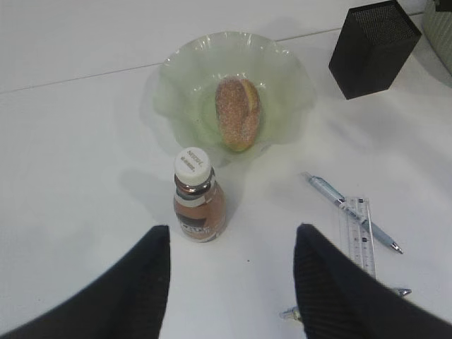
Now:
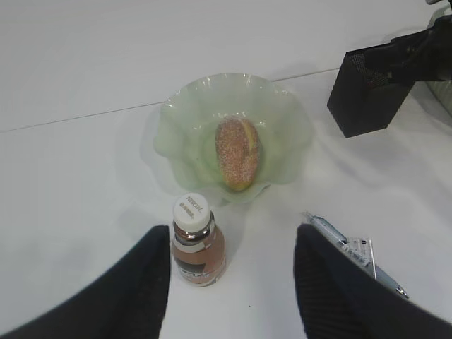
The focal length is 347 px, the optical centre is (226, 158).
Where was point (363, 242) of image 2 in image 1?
[360, 201]
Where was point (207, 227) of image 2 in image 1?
[208, 181]
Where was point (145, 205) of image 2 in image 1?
[146, 166]
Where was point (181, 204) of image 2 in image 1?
[182, 158]
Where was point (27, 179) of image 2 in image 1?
[28, 139]
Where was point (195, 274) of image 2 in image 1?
[196, 229]
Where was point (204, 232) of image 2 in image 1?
[205, 186]
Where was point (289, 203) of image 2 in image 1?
[289, 163]
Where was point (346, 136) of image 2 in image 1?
[347, 98]
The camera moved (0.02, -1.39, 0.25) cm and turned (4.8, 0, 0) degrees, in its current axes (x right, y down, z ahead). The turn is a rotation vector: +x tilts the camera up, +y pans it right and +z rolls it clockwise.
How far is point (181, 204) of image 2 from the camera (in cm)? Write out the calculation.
Same point in image 1: (182, 158)
Lens distortion: small
Without the rotation = (182, 158) rotated by (-4.8, 0, 0) degrees = (182, 187)
Disparity in y = 187 − 204 = -17 px
Pixels from centre = 187 − 158 = 29 px
Depth = (focal length × move down − pixels from centre × move ahead) / disparity = (347 × (-1.39) − 29 × 0.25) / (-17) = (-482.33 − 7.25) / (-17) = -489.58 / (-17) = 28.8 cm
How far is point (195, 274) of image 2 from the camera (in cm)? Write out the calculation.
Same point in image 1: (196, 229)
Lens distortion: small
Without the rotation = (196, 229) rotated by (-4.8, 0, 0) degrees = (195, 260)
Disparity in y = 260 − 274 = -14 px
Pixels from centre = 260 − 158 = 102 px
Depth = (focal length × move down − pixels from centre × move ahead) / disparity = (347 × (-1.39) − 102 × 0.25) / (-14) = (-482.33 − 25.5) / (-14) = -507.83 / (-14) = 36.3 cm
